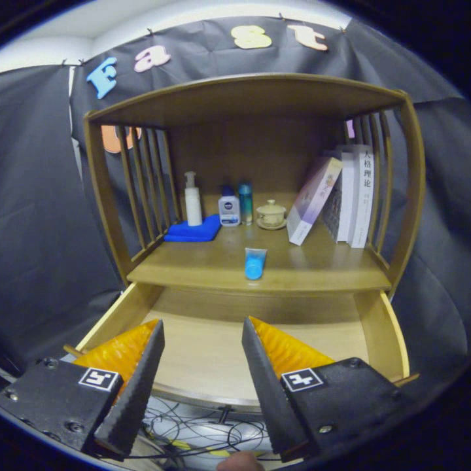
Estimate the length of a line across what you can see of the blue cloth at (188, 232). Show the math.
Physical span: about 16.7 cm
Opposite edges: (164, 238), (220, 225)
Span in pixels = sqrt((220 - 164)^2 + (238 - 225)^2) = 57 px
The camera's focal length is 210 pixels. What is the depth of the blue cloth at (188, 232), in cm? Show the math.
Depth = focal length * physical span / span in pixels = 210 * 16.7 / 57 = 61.5 cm
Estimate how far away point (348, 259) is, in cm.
37.1
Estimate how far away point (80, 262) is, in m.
1.126
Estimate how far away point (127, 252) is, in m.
0.426
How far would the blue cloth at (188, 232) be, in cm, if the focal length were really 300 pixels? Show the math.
Depth = focal length * physical span / span in pixels = 300 * 16.7 / 57 = 87.9 cm
